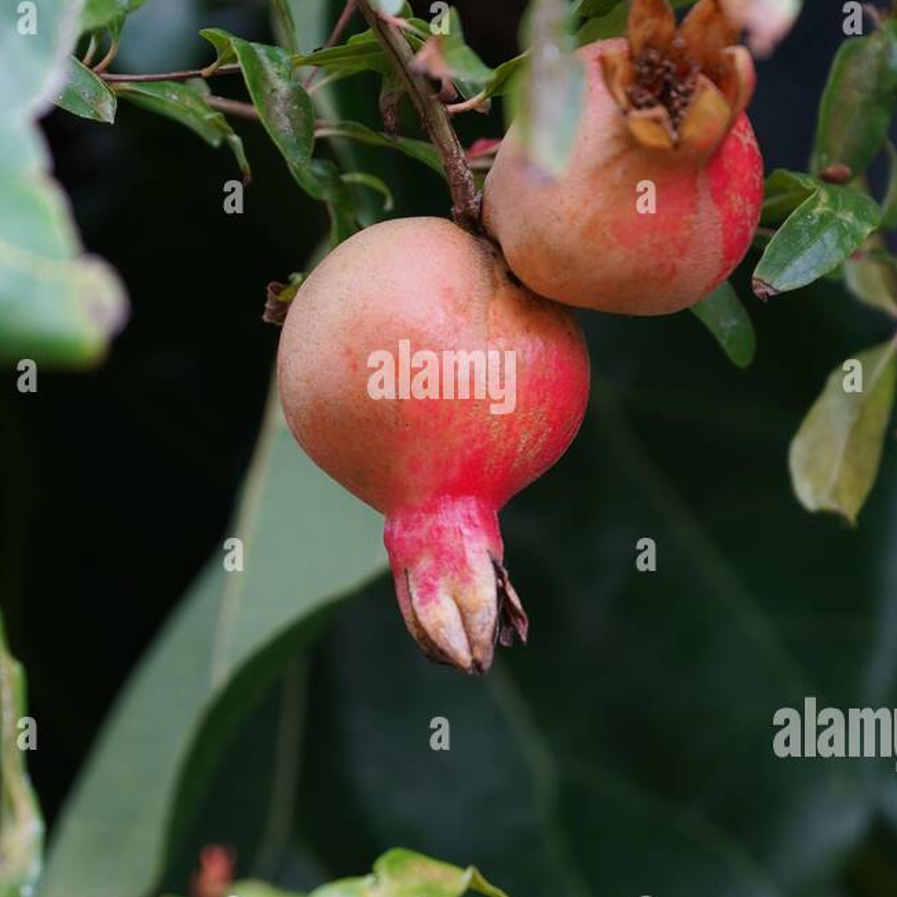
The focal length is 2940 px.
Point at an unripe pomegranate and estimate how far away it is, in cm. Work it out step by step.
Pixel: (434, 410)
Opposite edges: (398, 222), (479, 672)
Span in the image = √((479 - 398)² + (672 - 222)²) = 457 px
Real span ≈ 7.5 cm
Depth = focal length · real span / span in the image = 2940 · 7.5 / 457 = 48.2 cm
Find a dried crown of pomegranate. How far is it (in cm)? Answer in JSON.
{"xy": [678, 70], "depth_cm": 46.6}
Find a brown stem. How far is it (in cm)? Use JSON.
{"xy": [398, 55], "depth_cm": 48.0}
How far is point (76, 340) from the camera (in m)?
0.376
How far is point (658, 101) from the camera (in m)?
0.466
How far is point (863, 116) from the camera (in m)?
0.545
